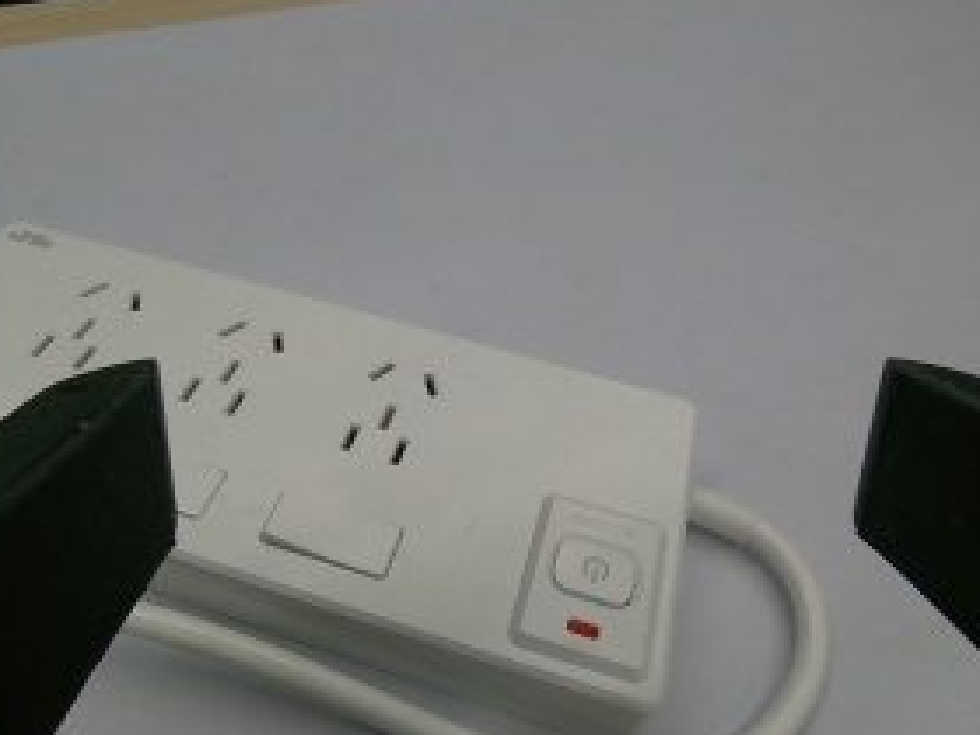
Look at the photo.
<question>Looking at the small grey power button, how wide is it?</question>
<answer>about 1.8 cm</answer>
